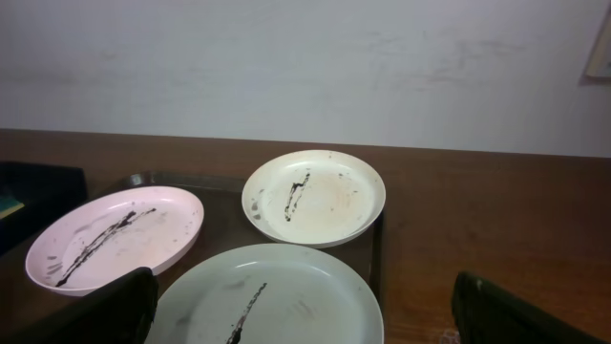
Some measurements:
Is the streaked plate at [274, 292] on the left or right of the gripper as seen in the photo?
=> Left
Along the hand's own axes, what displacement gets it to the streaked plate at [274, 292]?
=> Left by 29 millimeters / down by 163 millimeters / forward by 153 millimeters
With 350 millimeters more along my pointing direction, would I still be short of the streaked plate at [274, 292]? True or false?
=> False
